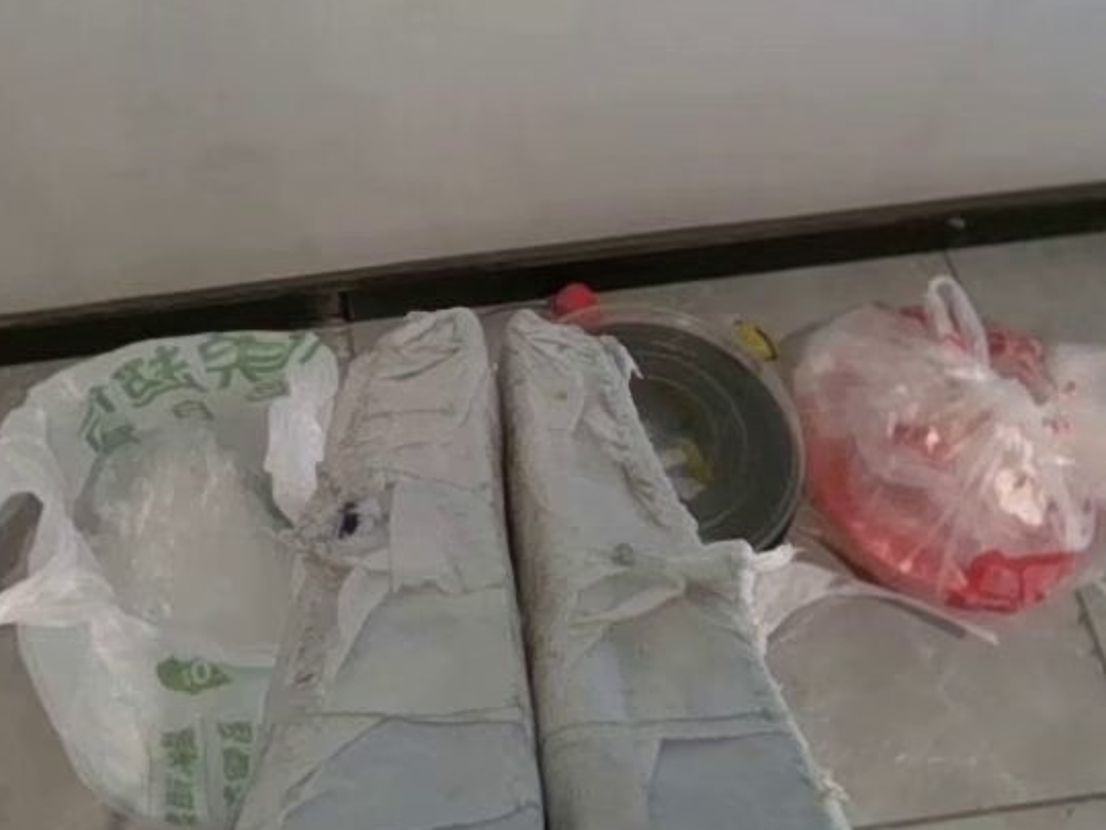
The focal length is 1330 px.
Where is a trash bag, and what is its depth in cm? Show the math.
Position in the image: (1002, 466)
Endpoints: (914, 305), (1057, 591)
Apparent size = sqrt((1057 - 914)^2 + (591 - 305)^2) = 320 px
Actual size: about 17.6 cm
Distance = focal length * actual size / apparent size = 1330 * 17.6 / 320 = 73.2 cm
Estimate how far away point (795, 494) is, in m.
0.723
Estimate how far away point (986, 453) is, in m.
0.708
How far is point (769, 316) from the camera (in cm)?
86.9
